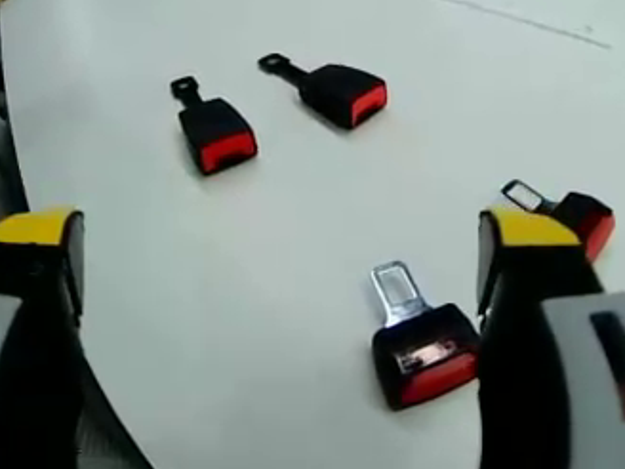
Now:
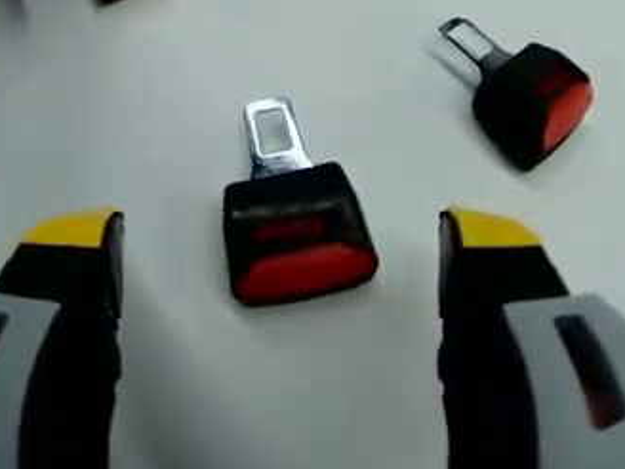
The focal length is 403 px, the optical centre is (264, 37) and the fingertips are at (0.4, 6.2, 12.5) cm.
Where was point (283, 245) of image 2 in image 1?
[424, 363]
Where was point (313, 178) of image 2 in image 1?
[437, 316]
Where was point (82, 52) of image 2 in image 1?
[197, 224]
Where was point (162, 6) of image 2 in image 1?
[264, 182]
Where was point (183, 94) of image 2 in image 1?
[309, 264]
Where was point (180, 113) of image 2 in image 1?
[311, 281]
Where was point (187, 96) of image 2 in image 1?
[314, 266]
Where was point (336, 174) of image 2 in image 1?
[453, 311]
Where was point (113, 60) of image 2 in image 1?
[232, 233]
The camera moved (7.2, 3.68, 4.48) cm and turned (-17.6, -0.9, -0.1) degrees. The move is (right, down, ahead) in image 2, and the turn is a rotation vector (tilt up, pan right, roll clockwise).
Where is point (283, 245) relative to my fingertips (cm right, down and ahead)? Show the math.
Same point in image 1: (424, 363)
Lens distortion: too large to triangulate
Depth by eye ~ 11.6 cm
Right of the camera ~ 0.6 cm
Down from the camera ~ 6.6 cm
Offset = (right, down, depth) - fingertips = (0.6, 6.6, 11.6) - (0.4, 6.2, 12.5) = (0.2, 0.4, -0.9) cm
Between the fingers? yes
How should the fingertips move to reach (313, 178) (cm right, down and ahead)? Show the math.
Same point in image 1: (437, 316)
Lens distortion: too large to triangulate
Depth by eye ~ 13.5 cm
Right of the camera ~ 1.7 cm
Down from the camera ~ 5.0 cm
Offset = (right, down, depth) - fingertips = (1.7, 5.0, 13.5) - (0.4, 6.2, 12.5) = (1.3, -1.2, 1.0) cm
Between the fingers? maybe
